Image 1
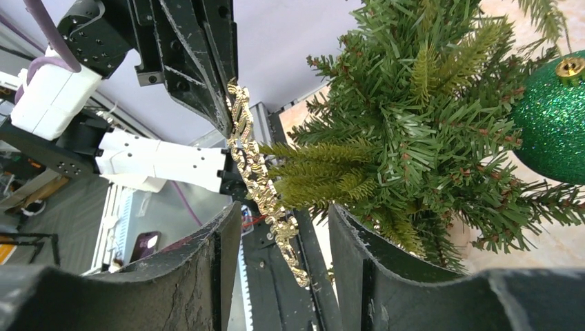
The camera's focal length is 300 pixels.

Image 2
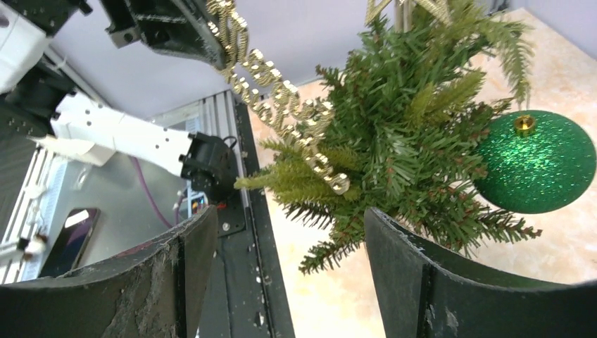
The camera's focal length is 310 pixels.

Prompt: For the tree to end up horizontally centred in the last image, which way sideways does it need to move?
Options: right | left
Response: left

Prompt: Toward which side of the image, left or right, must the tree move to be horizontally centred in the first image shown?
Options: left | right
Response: left

